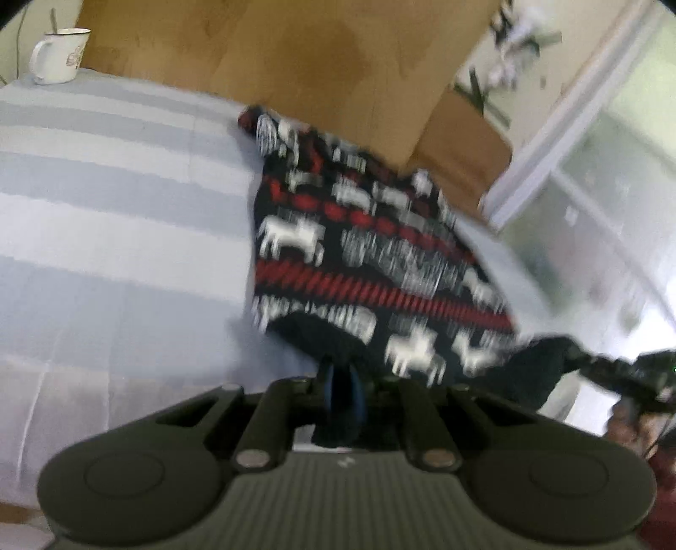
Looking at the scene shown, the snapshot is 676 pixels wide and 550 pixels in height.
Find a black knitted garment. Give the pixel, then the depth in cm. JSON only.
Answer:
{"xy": [359, 253], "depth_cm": 29.4}

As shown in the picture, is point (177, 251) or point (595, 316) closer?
point (177, 251)

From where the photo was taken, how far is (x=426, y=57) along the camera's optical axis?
50.3 cm

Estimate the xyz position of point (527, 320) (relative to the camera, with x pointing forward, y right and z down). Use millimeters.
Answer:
(460, 303, 52)

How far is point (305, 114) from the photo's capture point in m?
0.552

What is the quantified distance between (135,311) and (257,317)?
0.257 ft

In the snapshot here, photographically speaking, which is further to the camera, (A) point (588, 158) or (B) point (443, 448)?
(A) point (588, 158)

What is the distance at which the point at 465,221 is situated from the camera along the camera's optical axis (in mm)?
642

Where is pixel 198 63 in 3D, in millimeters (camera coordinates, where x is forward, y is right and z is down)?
(409, -262, -402)

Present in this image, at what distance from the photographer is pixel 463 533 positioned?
0.036 m

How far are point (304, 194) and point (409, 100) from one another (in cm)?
44.3

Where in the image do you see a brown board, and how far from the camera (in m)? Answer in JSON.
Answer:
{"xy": [317, 55], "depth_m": 0.465}

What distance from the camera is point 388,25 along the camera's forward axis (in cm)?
43.8

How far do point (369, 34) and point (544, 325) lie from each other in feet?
2.092

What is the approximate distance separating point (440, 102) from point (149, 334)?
69.5cm

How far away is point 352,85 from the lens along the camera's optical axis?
52.8cm

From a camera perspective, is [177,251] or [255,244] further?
[255,244]

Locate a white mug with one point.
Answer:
(58,55)

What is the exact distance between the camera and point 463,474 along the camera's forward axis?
0.052 meters

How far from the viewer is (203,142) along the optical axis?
312 millimetres
